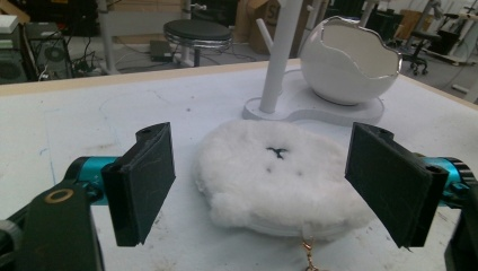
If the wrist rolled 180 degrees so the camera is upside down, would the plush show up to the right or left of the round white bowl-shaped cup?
Right.

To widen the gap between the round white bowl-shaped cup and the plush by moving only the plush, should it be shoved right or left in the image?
Left.

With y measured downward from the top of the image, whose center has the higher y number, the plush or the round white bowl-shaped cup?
The plush.

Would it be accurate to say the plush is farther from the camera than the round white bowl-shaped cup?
No.

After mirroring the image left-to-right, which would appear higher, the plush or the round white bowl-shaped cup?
The round white bowl-shaped cup.

